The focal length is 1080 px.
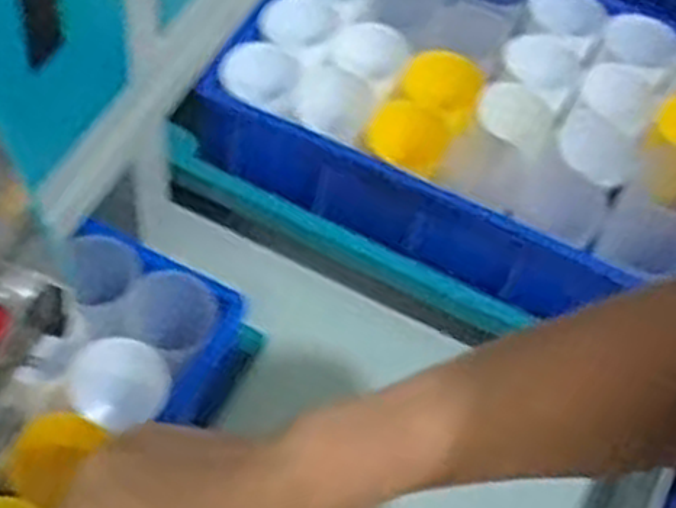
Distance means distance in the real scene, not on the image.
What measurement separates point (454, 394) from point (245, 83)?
0.462 metres

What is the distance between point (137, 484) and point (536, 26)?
60.5 centimetres

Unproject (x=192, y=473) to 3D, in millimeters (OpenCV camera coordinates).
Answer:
(-55, 82, 401)

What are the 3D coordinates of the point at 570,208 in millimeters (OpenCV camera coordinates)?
(168, -33, 806)

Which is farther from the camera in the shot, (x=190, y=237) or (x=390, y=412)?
(x=190, y=237)

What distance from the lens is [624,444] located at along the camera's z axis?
0.445 m

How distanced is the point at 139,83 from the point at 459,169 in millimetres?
242

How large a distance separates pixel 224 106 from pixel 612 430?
48.4 cm

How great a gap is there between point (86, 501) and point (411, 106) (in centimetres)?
51.0

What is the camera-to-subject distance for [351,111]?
2.734ft

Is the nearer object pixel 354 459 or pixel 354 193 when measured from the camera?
pixel 354 459

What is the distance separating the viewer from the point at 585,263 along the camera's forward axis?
31.38 inches

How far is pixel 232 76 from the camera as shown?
0.839 meters

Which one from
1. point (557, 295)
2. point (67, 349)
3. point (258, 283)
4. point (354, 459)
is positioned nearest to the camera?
point (354, 459)

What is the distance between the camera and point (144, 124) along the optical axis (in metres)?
0.767

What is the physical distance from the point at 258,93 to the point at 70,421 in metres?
0.303

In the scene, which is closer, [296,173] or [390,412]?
[390,412]

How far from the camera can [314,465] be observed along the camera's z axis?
409 mm

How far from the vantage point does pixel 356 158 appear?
2.695ft

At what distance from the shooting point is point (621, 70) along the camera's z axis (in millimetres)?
880

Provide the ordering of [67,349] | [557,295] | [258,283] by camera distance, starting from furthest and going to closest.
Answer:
1. [258,283]
2. [557,295]
3. [67,349]

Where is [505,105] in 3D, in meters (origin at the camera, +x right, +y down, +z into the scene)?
(0.127, -0.114, 0.841)

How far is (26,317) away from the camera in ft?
1.772
